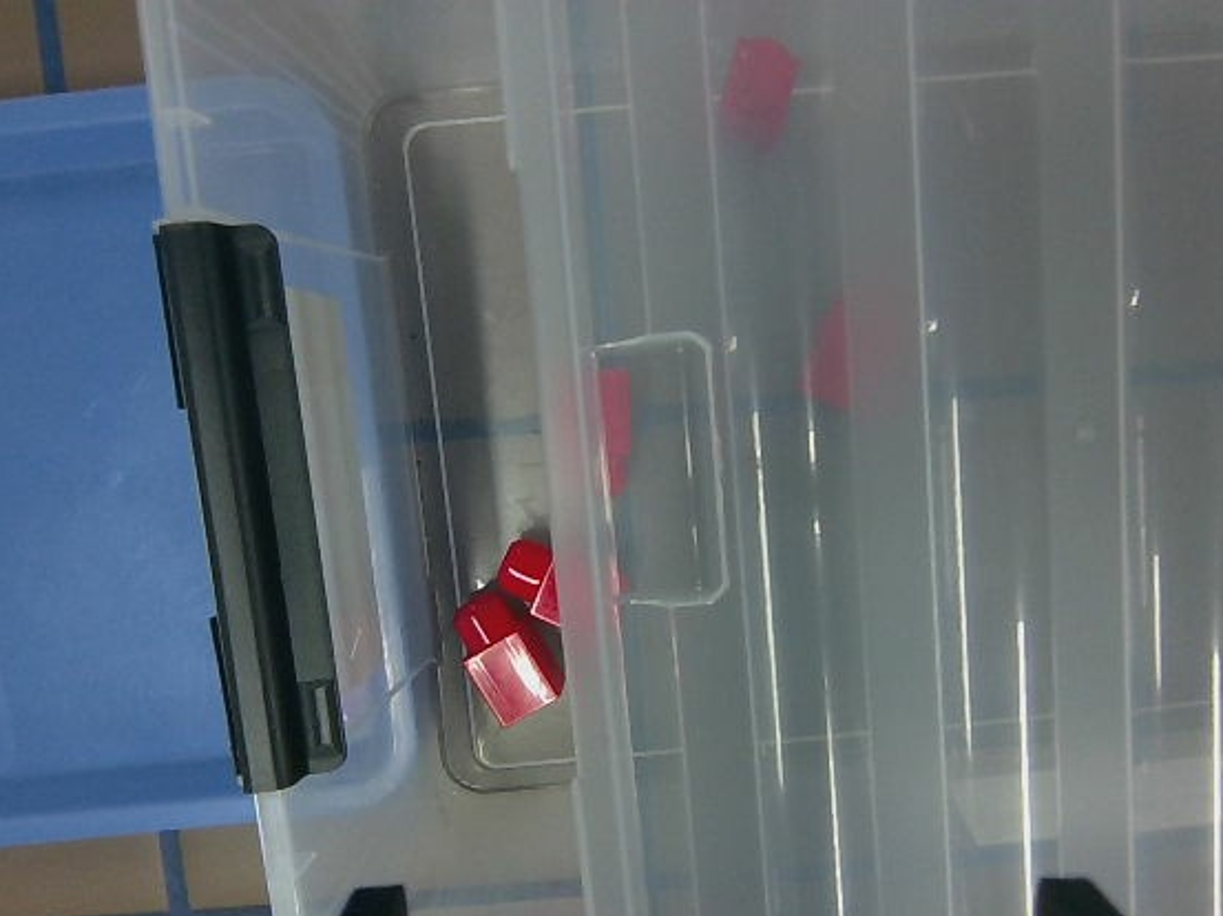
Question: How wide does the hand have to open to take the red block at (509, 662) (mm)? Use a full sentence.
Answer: The true width of the red block at (509, 662) is 35 millimeters.

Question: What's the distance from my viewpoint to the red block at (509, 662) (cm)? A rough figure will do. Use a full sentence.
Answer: Measured from the camera, the red block at (509, 662) is 47 centimeters away.

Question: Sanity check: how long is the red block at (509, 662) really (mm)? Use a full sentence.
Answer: At full length, the red block at (509, 662) measures close to 59 millimeters.

